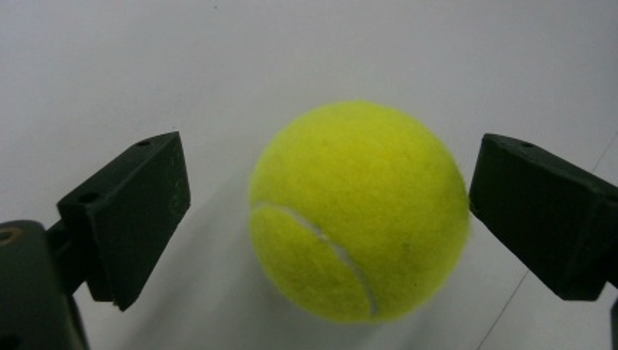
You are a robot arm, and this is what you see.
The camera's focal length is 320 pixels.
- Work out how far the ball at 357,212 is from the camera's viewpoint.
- 7.0 centimetres, roughly.
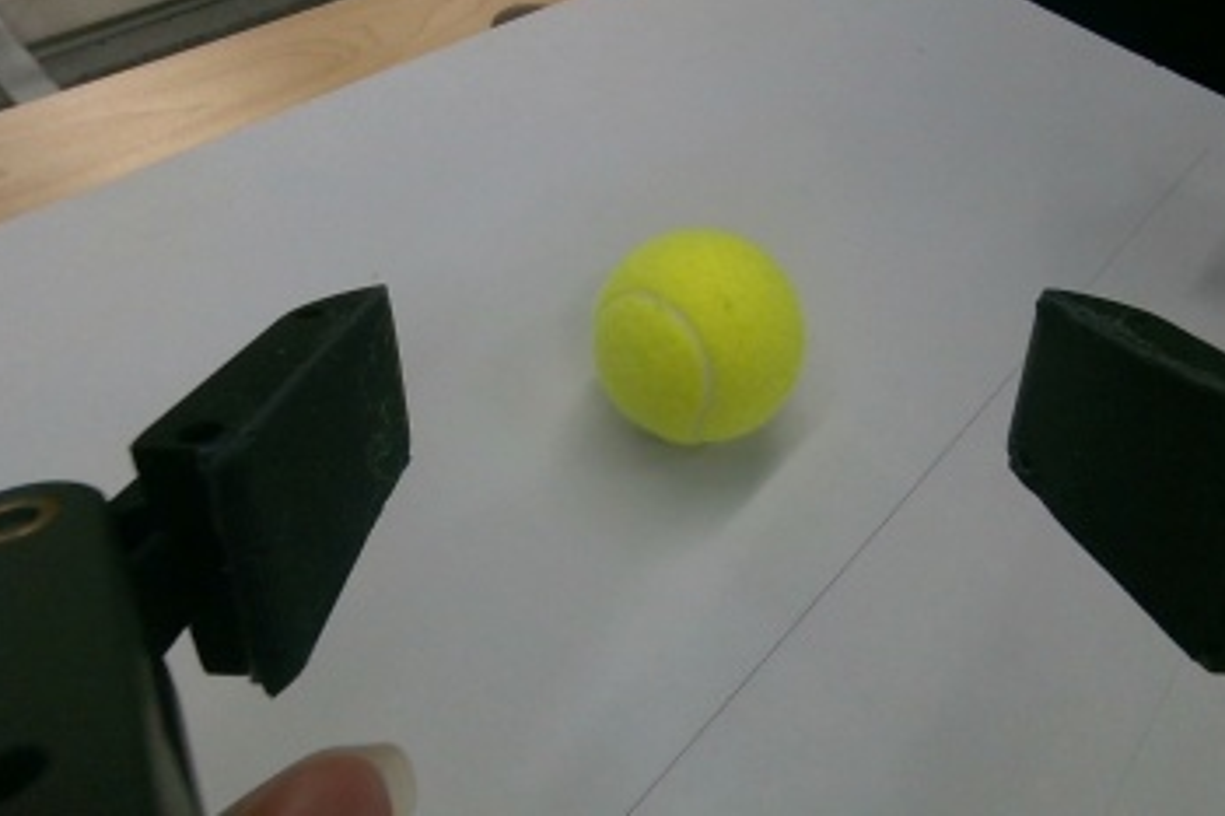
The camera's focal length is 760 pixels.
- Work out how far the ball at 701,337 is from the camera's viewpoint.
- 21.0 centimetres, roughly.
